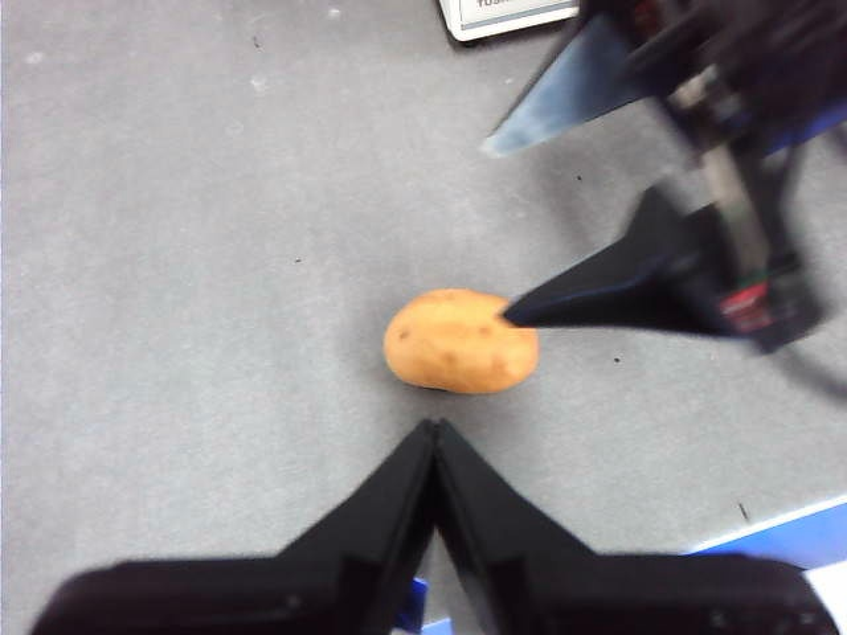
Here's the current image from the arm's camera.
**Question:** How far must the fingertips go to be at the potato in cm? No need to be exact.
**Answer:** It measures 20cm.

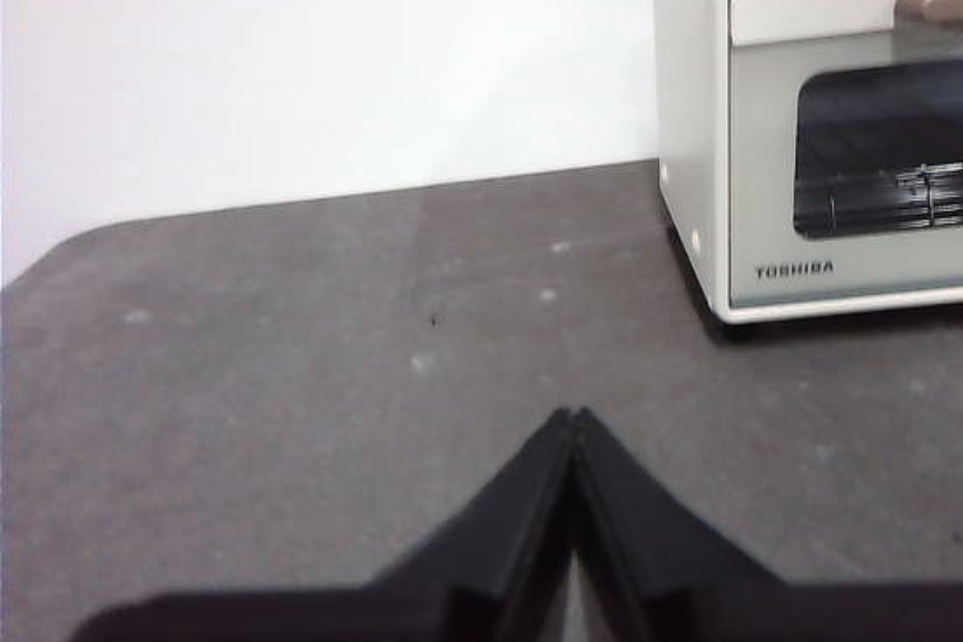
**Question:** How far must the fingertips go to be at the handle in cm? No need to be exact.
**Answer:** It measures 30cm.

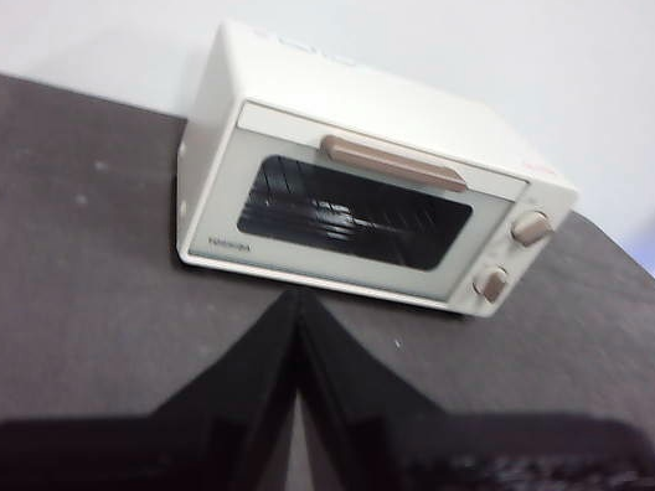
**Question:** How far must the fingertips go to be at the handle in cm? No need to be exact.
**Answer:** It measures 34cm.

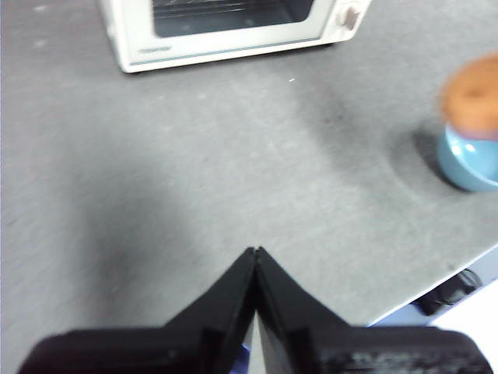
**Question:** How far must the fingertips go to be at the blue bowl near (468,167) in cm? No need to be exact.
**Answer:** It measures 43cm.

